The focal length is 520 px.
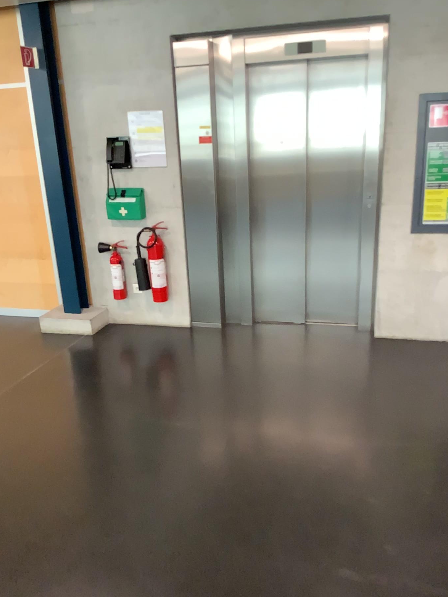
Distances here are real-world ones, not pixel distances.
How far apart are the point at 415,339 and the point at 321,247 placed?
3.44ft

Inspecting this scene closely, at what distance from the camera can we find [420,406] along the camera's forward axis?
122 inches

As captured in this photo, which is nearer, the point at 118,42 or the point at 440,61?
the point at 440,61

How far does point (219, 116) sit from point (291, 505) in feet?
9.59

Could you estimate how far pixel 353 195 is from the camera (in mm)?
4174

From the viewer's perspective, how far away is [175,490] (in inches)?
97.5

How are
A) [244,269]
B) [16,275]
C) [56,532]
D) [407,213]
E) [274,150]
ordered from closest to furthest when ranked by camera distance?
[56,532] → [407,213] → [274,150] → [244,269] → [16,275]

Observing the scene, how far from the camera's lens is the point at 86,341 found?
4392 mm

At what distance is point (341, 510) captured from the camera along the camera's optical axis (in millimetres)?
2295

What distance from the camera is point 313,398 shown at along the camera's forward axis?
128 inches

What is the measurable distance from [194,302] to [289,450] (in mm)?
2046

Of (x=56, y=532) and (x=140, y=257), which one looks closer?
(x=56, y=532)

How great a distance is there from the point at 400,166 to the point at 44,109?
276 centimetres

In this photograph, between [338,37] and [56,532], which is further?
[338,37]

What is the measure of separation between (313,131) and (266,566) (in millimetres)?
3177

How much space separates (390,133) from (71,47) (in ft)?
8.36

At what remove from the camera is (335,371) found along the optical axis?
3620 millimetres

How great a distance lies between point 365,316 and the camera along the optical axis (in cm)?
442

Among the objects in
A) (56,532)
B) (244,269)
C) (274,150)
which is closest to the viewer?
(56,532)

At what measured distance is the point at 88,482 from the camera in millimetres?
2567

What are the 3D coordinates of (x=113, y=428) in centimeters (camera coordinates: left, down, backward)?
(64, 75, -303)

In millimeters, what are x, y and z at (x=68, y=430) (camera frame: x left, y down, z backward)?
(894, 762, -3029)

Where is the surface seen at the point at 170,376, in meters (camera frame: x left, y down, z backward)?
(0.38, 0.54, -3.67)
